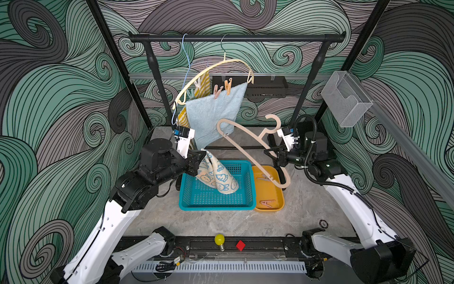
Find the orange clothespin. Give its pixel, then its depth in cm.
(227, 86), 67.0 cm
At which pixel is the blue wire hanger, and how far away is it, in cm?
(173, 116), 56.1 cm
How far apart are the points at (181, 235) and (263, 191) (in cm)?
45.0
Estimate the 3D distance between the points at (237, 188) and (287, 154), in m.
0.278
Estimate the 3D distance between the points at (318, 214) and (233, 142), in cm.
55.3
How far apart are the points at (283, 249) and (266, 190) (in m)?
0.265
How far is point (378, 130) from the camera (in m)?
0.759
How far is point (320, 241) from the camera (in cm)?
60.3
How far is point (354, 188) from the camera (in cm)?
47.4
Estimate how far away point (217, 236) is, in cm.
75.6
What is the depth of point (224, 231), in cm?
79.7
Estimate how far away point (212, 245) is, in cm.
75.8
